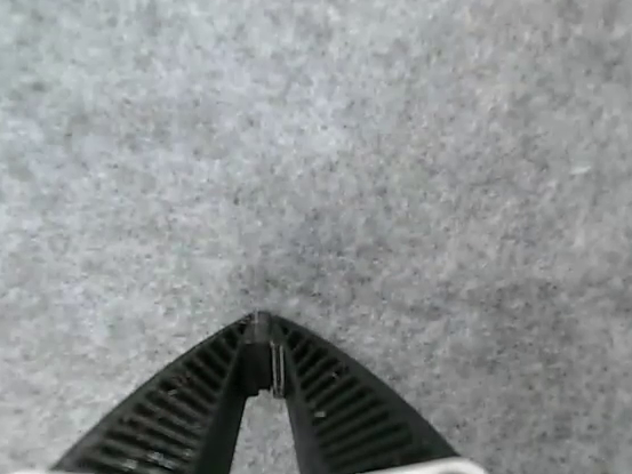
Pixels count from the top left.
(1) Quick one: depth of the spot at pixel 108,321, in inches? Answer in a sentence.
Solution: From the viewpoint of this photo, the spot at pixel 108,321 is 5 in away.
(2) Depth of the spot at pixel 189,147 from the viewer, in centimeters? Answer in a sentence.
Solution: Along the camera's viewing axis, the spot at pixel 189,147 is 11 cm out.
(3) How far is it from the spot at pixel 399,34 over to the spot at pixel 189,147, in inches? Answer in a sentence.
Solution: The straight-line distance between the spot at pixel 399,34 and the spot at pixel 189,147 is 2 in.
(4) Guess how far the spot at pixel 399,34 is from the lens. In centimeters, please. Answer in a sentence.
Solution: The spot at pixel 399,34 sits 11 cm from the camera.
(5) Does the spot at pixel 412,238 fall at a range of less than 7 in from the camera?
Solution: Yes.
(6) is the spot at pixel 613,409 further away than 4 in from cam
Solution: Yes.
